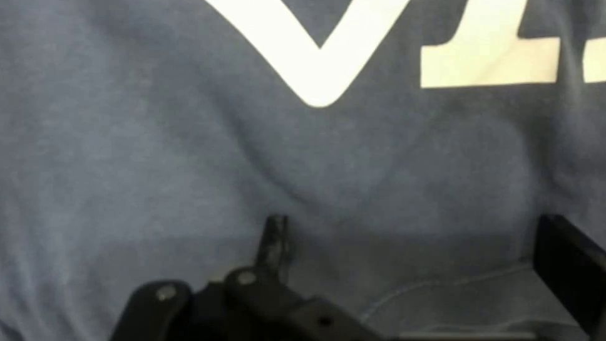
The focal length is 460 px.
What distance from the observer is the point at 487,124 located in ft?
0.489

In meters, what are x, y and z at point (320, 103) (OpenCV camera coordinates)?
(0.006, -0.022, 0.152)

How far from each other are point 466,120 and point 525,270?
5.9 cm

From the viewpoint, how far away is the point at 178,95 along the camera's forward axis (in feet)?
0.507

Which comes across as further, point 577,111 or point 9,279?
point 9,279

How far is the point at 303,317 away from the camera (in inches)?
3.64

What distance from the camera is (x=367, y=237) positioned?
0.535 feet

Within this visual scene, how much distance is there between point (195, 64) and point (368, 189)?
0.233 ft

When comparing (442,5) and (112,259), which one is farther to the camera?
(112,259)

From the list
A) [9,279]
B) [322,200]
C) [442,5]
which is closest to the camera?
[442,5]

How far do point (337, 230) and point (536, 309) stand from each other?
7.8cm

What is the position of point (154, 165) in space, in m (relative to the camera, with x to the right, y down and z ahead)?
(-0.051, -0.002, 0.162)

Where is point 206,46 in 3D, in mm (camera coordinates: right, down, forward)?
(-31, -40, 149)

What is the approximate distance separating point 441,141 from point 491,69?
2.8 centimetres

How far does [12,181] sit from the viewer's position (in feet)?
0.548

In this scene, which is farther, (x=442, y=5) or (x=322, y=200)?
(x=322, y=200)

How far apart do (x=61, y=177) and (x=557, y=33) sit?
172 millimetres

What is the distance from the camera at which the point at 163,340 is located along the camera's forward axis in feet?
0.308

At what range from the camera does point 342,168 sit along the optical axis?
15.7 centimetres

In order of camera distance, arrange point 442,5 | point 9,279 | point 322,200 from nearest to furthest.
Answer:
point 442,5
point 322,200
point 9,279

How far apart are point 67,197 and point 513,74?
6.22 inches

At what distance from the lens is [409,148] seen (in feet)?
0.503

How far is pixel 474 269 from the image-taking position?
16.3cm
